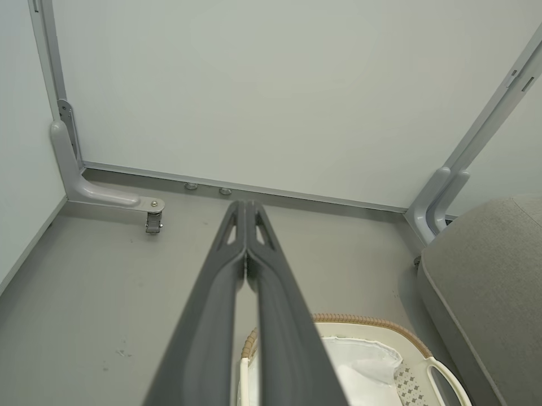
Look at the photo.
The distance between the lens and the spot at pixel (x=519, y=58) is 25.1 inches.
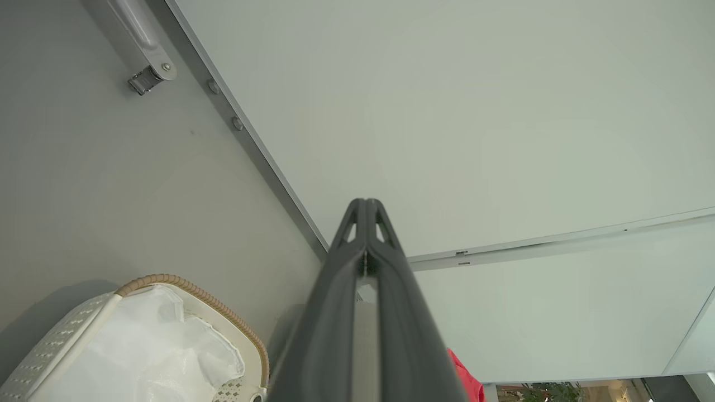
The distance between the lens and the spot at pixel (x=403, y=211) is 30.7 inches.
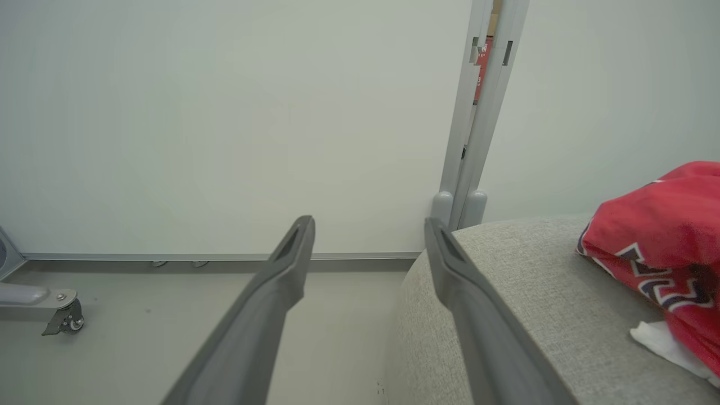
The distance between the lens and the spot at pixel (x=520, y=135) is 19.7 inches.
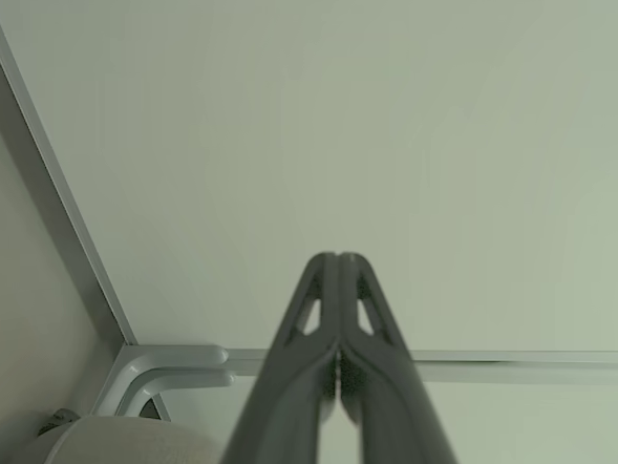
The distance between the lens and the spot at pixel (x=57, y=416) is 28.8 inches.
